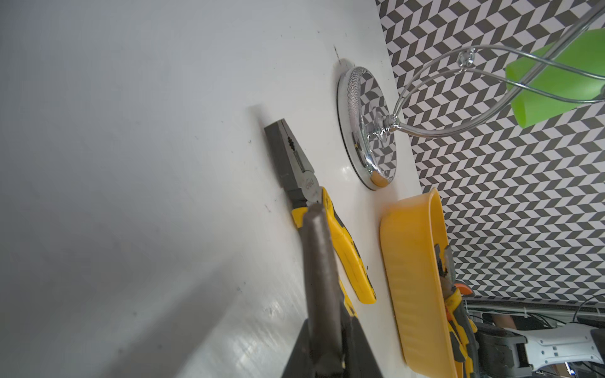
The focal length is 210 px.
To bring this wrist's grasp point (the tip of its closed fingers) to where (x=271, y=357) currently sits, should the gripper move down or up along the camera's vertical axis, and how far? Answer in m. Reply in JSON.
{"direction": "down", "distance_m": 0.036}

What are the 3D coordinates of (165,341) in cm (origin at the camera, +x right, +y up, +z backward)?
(-6.3, -5.3, -8.5)

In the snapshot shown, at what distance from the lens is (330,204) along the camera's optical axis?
0.559ft

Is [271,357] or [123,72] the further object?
[271,357]

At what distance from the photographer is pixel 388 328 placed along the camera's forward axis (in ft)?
0.90

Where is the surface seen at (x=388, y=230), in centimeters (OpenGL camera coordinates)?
(8.7, -3.4, -26.9)

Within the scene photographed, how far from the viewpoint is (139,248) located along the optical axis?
0.272ft

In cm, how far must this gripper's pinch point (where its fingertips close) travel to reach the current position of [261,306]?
4.6

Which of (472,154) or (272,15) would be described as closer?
(272,15)

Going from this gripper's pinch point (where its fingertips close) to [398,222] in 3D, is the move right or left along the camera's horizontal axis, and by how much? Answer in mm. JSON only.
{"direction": "right", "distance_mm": 97}

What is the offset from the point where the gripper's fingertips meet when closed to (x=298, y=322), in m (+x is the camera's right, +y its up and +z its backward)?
(-0.015, -0.029, -0.052)

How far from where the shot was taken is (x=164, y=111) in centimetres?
9.7

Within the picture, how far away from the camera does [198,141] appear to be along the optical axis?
0.11 meters

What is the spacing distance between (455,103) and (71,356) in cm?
69.0

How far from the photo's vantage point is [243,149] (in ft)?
0.43

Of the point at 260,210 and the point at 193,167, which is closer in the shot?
the point at 193,167

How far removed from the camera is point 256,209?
0.436 ft

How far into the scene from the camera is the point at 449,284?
25.4 centimetres

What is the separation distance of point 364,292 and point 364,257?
48mm

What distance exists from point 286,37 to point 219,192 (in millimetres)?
155

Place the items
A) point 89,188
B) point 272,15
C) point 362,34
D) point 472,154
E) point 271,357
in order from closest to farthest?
point 89,188
point 271,357
point 272,15
point 362,34
point 472,154

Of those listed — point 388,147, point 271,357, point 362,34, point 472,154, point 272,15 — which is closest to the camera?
point 271,357

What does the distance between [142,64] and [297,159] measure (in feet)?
0.29

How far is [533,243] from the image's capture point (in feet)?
2.06

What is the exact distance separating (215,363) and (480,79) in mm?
671

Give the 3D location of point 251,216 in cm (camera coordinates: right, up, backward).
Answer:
(-4.1, -0.9, -12.9)

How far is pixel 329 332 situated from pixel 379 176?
230 mm
